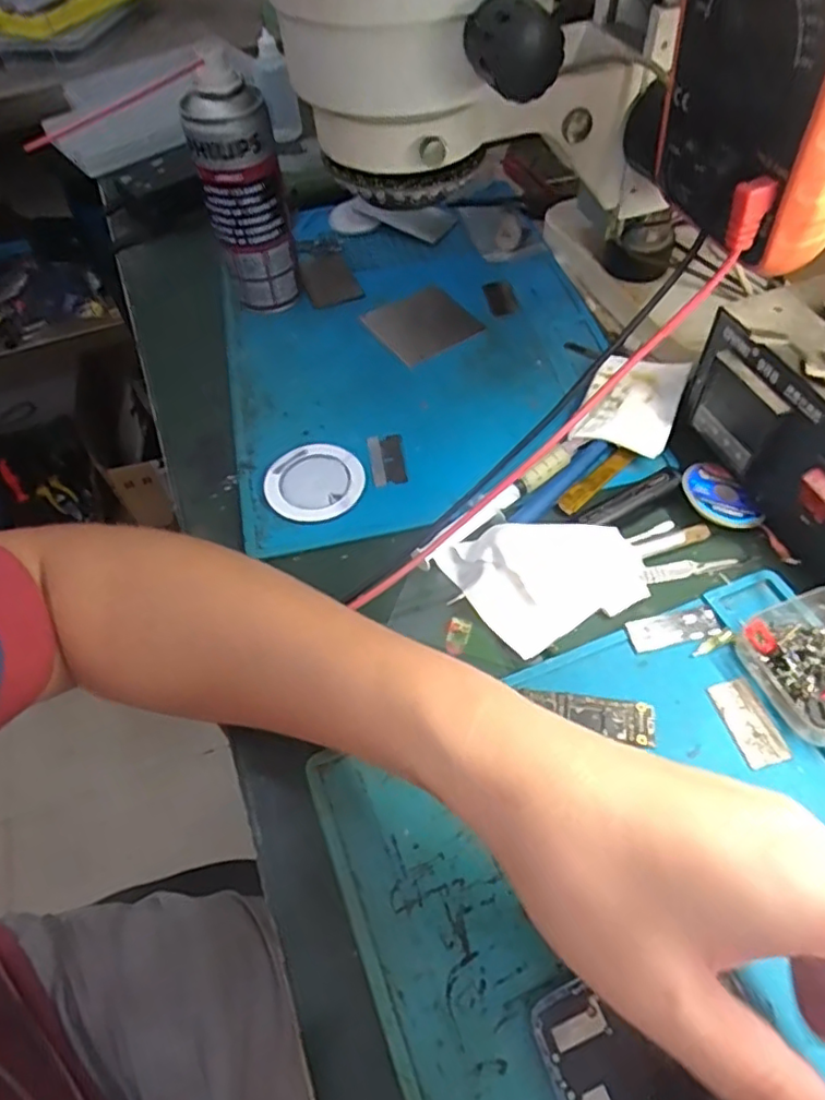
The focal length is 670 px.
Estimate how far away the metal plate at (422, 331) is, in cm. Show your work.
Edge pixels: (361, 319), (484, 328)
Real size ≈ 8.7 cm
Size in the image = √((484 - 361)² + (328 - 319)²) = 123 px
Distance from the camera = focal length · real size / size in the image = 670 · 8.7 / 123 = 47.4 cm
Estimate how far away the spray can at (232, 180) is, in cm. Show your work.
Edge pixels: (208, 54), (284, 309)
Real size ≈ 17.3 cm
Size in the image = √((284 - 208)² + (309 - 54)²) = 266 px
Distance from the camera = focal length · real size / size in the image = 670 · 17.3 / 266 = 43.6 cm
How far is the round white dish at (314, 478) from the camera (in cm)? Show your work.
Edge pixels: (262, 483), (365, 483)
Real size ≈ 5.9 cm
Size in the image = 365 - 262 = 103 px
Distance from the camera = focal length · real size / size in the image = 670 · 5.9 / 103 = 38.4 cm
